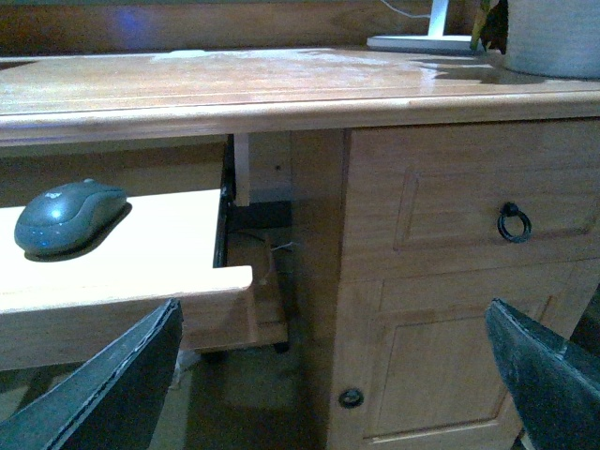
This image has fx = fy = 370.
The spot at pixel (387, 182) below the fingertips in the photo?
No.
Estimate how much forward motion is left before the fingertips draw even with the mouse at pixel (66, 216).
15.5 centimeters ahead.
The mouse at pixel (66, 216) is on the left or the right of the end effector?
My answer: left.
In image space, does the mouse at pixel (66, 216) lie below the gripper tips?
No.
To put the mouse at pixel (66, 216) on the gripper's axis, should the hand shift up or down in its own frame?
The gripper should go down.
